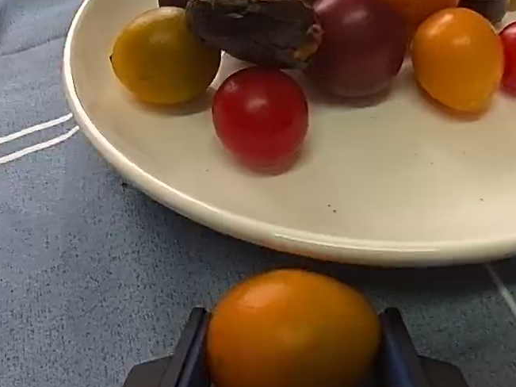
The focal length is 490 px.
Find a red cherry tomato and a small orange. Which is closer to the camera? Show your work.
Red cherry tomato: at (258, 104), depth ≈ 14.6 cm
Small orange: at (293, 340), depth ≈ 9.7 cm
Depths: 9.7 < 14.6
Closer: small orange
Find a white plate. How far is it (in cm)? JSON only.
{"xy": [395, 179], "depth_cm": 15.8}
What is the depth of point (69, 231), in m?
0.158
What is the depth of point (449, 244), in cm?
10.9
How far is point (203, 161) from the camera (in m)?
0.162
